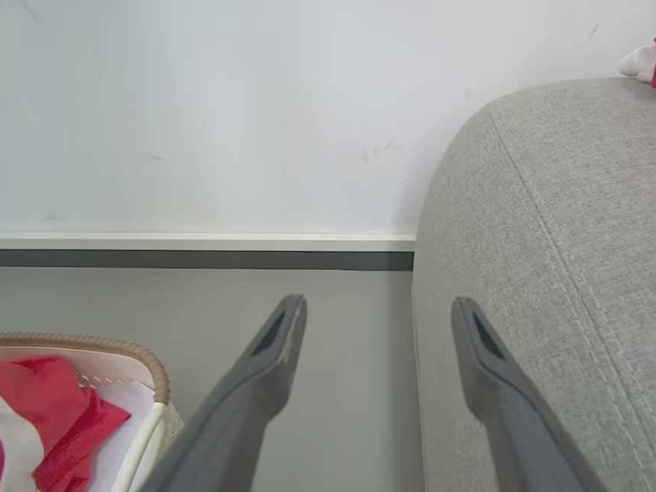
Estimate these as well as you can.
<question>Which is farther away in this picture, the spot at pixel <643, 59> or the spot at pixel <397, 205>?
a. the spot at pixel <397, 205>
b. the spot at pixel <643, 59></question>
<answer>a</answer>
<question>Please determine whether the spot at pixel <345, 314> is closer to the camera than the spot at pixel <362, 414>.
a. No
b. Yes</question>
<answer>a</answer>
<question>Given the spot at pixel <649, 339> and the spot at pixel <225, 183>, return the one closer to the camera.
a. the spot at pixel <649, 339>
b. the spot at pixel <225, 183></question>
<answer>a</answer>
<question>What's the camera's distance to the spot at pixel <221, 169>?
a. 520 mm
b. 952 mm</question>
<answer>a</answer>
